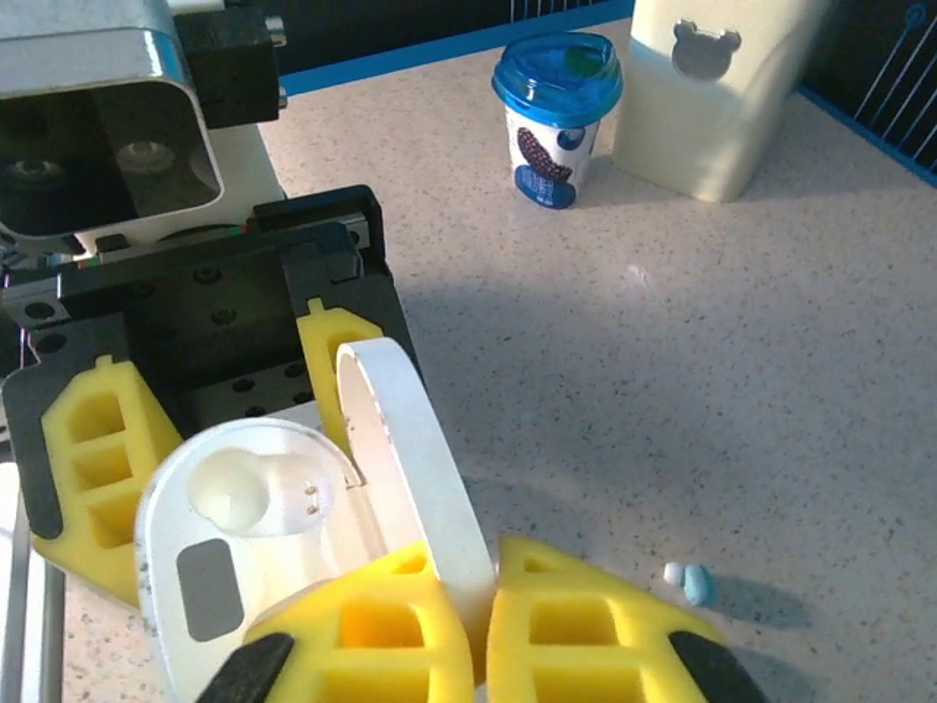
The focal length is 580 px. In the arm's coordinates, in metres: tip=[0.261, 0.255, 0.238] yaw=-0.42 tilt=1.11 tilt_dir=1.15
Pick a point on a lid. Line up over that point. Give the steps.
Lid: pixel (417, 454)
Going straight down, the gripper lands at: (479, 570)
Gap right in the image: about -0.009 m
Gap up in the image: about 0.009 m
Image right, in the arm's axes = (cos(yaw), sin(yaw)) = (cos(-0.42), sin(-0.42)) = (0.913, -0.408)
Image up, in the arm's axes = (-sin(yaw), cos(yaw)) = (0.408, 0.913)
Move = gap right * image right + gap up * image up = -0.009 * (0.913, -0.408) + 0.009 * (0.408, 0.913) = (-0.005, 0.012) m
Goal = tip + move = (0.261, 0.255) + (-0.005, 0.012) = (0.256, 0.267) m
Distance to move = sqrt((-0.005)^2 + 0.012^2) = 0.013 m
Already lined up (within 0.02 m)? 0.013 < 0.02, so yes
